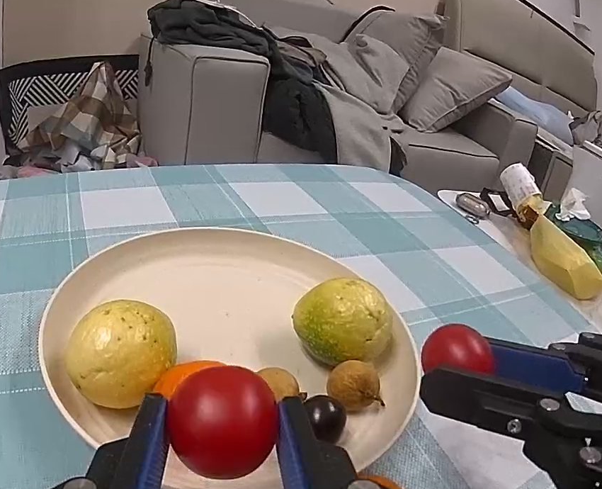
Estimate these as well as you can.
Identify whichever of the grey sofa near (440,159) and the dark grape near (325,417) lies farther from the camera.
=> the grey sofa
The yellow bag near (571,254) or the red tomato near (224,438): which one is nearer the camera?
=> the red tomato
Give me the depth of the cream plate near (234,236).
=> 35.5 cm
